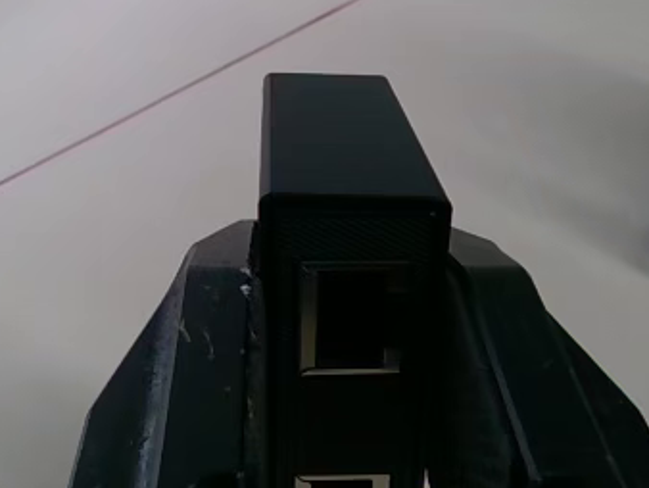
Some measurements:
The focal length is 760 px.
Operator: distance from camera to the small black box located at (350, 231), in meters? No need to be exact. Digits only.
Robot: 0.08
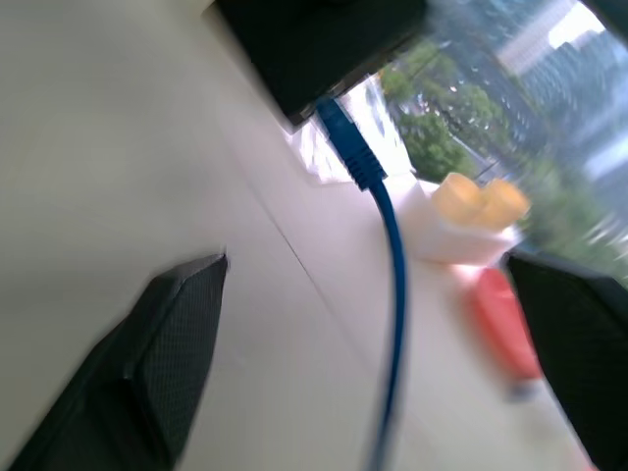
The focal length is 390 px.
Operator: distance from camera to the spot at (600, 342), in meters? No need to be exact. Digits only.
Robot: 0.07
